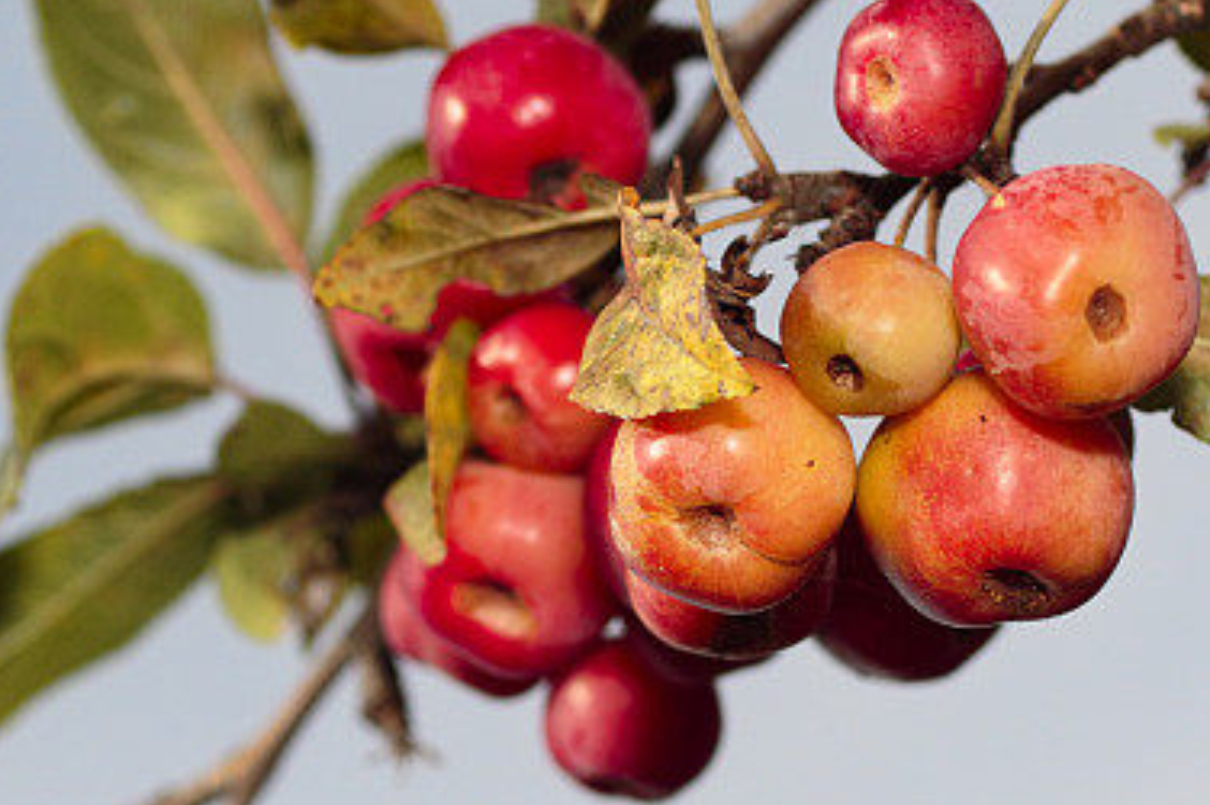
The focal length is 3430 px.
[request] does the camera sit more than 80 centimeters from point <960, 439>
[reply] no
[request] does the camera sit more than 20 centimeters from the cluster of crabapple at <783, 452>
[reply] yes
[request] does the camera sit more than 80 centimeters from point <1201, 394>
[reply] no
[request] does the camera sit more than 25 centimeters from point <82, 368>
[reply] yes
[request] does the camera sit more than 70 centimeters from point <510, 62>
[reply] no
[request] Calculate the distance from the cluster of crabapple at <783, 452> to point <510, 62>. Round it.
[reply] The segment joining the cluster of crabapple at <783, 452> and point <510, 62> has a length of 10 centimeters.
